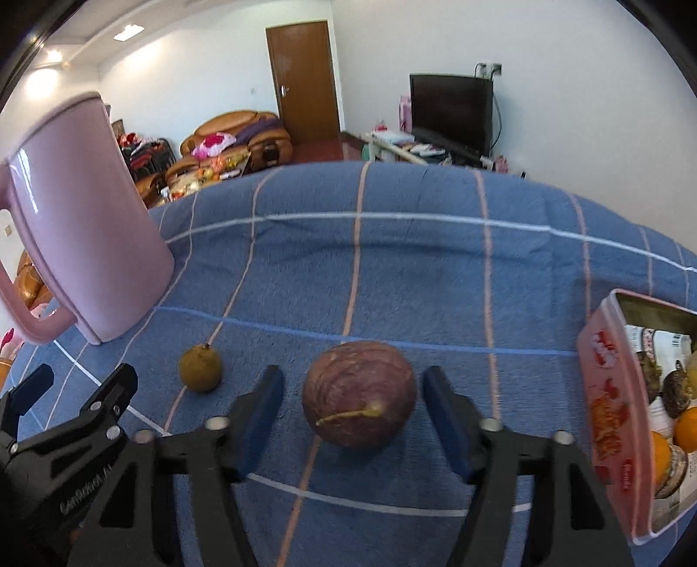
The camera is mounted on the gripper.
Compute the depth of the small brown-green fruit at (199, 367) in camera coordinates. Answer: The camera depth at the small brown-green fruit at (199, 367) is 0.130 metres.
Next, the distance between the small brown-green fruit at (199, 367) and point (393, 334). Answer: Measured point to point, the small brown-green fruit at (199, 367) and point (393, 334) are 0.116 metres apart.
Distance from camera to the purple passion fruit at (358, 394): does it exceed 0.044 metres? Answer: yes
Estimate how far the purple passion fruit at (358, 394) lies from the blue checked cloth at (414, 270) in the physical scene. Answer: The distance separating the blue checked cloth at (414, 270) and the purple passion fruit at (358, 394) is roughly 0.108 metres.
